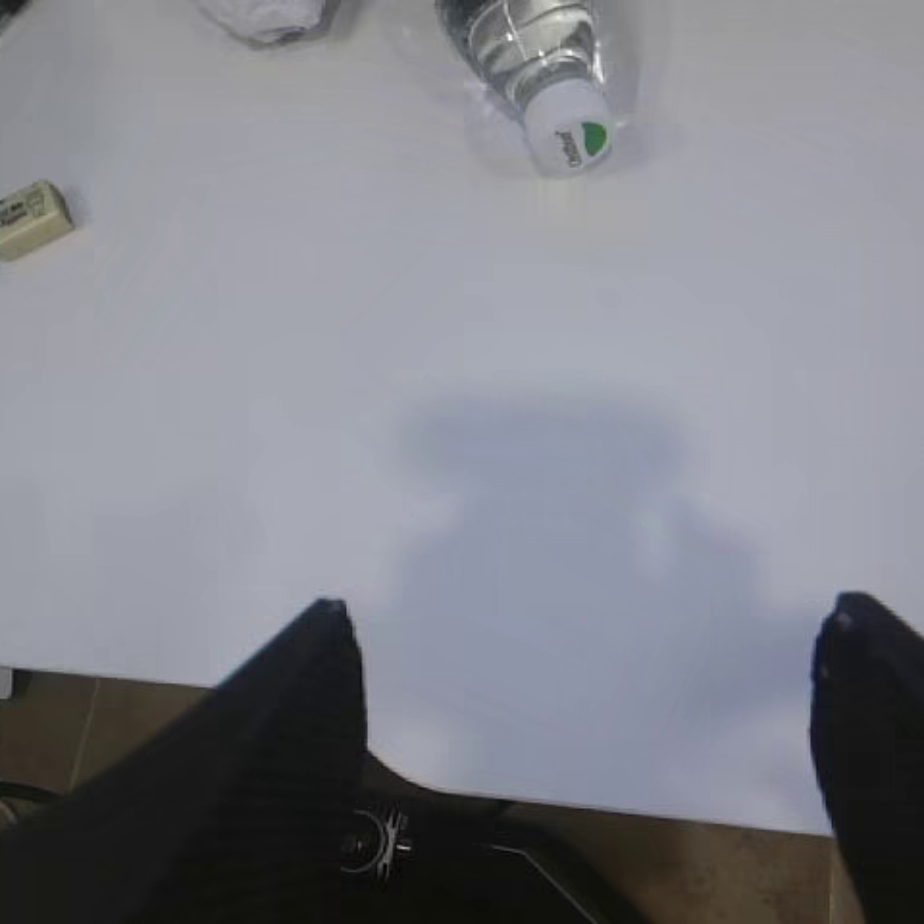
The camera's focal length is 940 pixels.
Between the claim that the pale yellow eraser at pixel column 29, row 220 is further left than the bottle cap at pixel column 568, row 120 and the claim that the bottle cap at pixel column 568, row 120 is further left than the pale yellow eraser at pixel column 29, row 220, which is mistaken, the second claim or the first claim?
the second claim
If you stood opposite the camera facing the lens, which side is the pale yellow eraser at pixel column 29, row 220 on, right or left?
right
